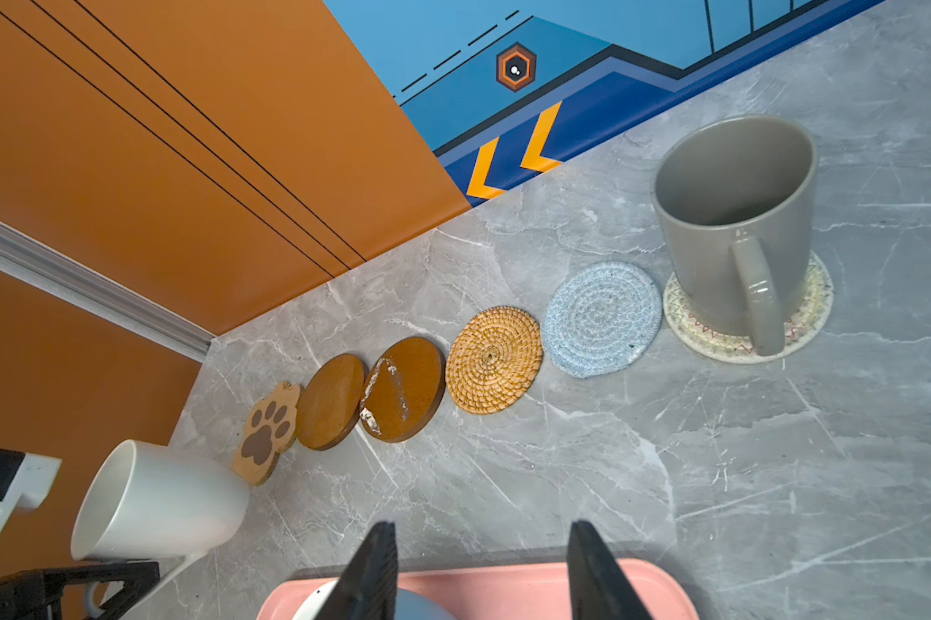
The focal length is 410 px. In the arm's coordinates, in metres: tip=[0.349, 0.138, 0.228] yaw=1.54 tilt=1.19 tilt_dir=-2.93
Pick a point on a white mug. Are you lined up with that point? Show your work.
White mug: at (165, 503)
Where the gripper would land if lowered vertically: (673, 603)
Gap right in the picture ≈ -0.331 m
Gap up in the picture ≈ 0.065 m
Picture right, in the arm's axes = (cos(yaw), sin(yaw)) = (cos(1.54), sin(1.54)) = (0.031, 1.000)
Picture up, in the arm's axes = (-sin(yaw), cos(yaw)) = (-1.000, 0.031)
Move = gap right * picture right + gap up * picture up = -0.331 * (0.031, 1.000) + 0.065 * (-1.000, 0.031) = (-0.075, -0.329) m
Goal = tip + move = (0.349, 0.138) + (-0.075, -0.329) = (0.274, -0.191) m
Distance to move = sqrt((-0.075)^2 + (-0.329)^2) = 0.337 m
Lined up (within 0.02 m)? 0.337 >= 0.02, so no
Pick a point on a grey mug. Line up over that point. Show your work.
Grey mug: at (737, 176)
Where the gripper would land if lowered vertically: (673, 603)
Gap right in the picture ≈ 0.109 m
Gap up in the picture ≈ 0.199 m
Picture right, in the arm's axes = (cos(yaw), sin(yaw)) = (cos(1.54), sin(1.54)) = (0.031, 1.000)
Picture up, in the arm's axes = (-sin(yaw), cos(yaw)) = (-1.000, 0.031)
Move = gap right * picture right + gap up * picture up = 0.109 * (0.031, 1.000) + 0.199 * (-1.000, 0.031) = (-0.196, 0.115) m
Goal = tip + move = (0.349, 0.138) + (-0.196, 0.115) = (0.153, 0.253) m
Distance to move = sqrt((-0.196)^2 + 0.115^2) = 0.227 m
Already lined up (within 0.02 m)? 0.227 >= 0.02, so no
